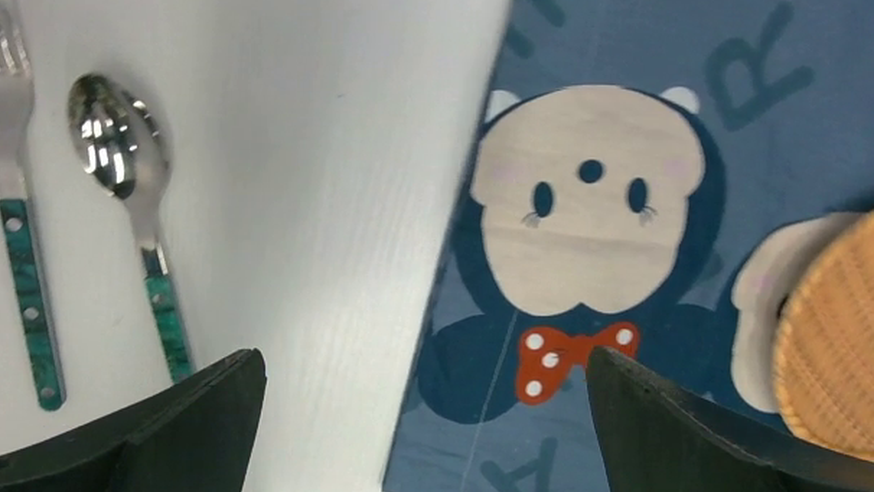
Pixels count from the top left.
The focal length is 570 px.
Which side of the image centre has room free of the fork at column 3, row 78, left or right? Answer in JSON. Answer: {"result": "right"}
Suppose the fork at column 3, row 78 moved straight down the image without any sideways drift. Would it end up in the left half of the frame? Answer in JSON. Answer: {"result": "yes"}
